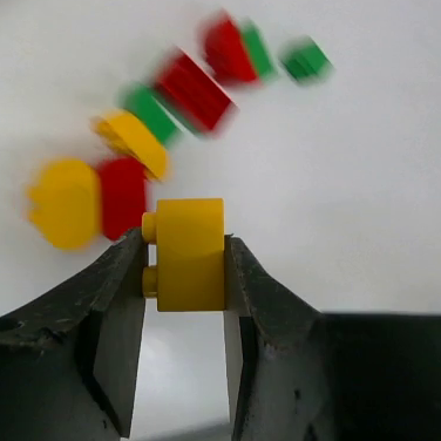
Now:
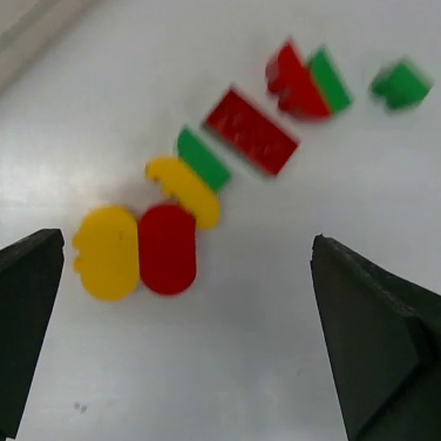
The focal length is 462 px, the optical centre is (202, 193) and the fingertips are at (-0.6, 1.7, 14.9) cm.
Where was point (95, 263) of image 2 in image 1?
[55, 215]
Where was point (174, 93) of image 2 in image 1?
[117, 49]
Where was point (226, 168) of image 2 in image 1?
[173, 126]
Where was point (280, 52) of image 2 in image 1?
[221, 24]
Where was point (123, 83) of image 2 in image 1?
[66, 34]
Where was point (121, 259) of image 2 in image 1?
[82, 211]
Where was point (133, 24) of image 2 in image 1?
out of view
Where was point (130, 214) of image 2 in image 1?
[91, 168]
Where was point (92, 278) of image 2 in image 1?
[51, 230]
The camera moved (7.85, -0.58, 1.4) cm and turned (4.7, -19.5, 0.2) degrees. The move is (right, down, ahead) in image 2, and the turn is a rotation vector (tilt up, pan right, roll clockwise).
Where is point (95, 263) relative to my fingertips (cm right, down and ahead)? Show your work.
Match in image 1: (55, 215)
Lens distortion: small
Without the rotation = (55, 215) rotated by (-4.7, 19.5, -0.2) degrees = (217, 252)
Shift in x = 217 - 95 = 122 px
Pixels from centre = 217 - 202 = 15 px
Depth = (focal length * move right - pixels from centre * move ahead) / shift = (462 * 7.85 - 15 * 1.4) / 122 = (3626.7 - 21) / 122 = 3605.7 / 122 = 29.6 cm
Right of the camera = (x - centre x) * depth / focal length = (95 - 202) * 29.6 / 462 = -6.9 cm
Down from the camera = (y - centre y) * depth / focal length = (263 - 193) * 29.6 / 462 = 4.5 cm
Offset = (right, down, depth) - fingertips = (-6.9, 4.5, 29.6) - (-0.6, 1.7, 14.9) = (-6.3, 2.8, 14.7) cm
Is that point where the fingertips would close? no
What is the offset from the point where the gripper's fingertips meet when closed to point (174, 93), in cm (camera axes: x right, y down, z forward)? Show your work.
Match in image 1: (117, 49)
Lens distortion: small
Without the rotation = (117, 49) rotated by (-4.7, 19.5, -0.2) degrees = (276, 90)
Shift in x = 276 - 174 = 102 px
Pixels from centre = 276 - 202 = 74 px
Depth = (focal length * move right - pixels from centre * move ahead) / shift = (462 * 7.85 - 74 * 1.4) / 102 = (3626.7 - 103.6) / 102 = 3523.1 / 102 = 34.5 cm
Right of the camera = (x - centre x) * depth / focal length = (174 - 202) * 34.5 / 462 = -2.1 cm
Down from the camera = (y - centre y) * depth / focal length = (93 - 193) * 34.5 / 462 = -7.5 cm
Offset = (right, down, depth) - fingertips = (-2.1, -7.5, 34.5) - (-0.6, 1.7, 14.9) = (-1.5, -9.2, 19.6) cm
Is that point where the fingertips would close? no
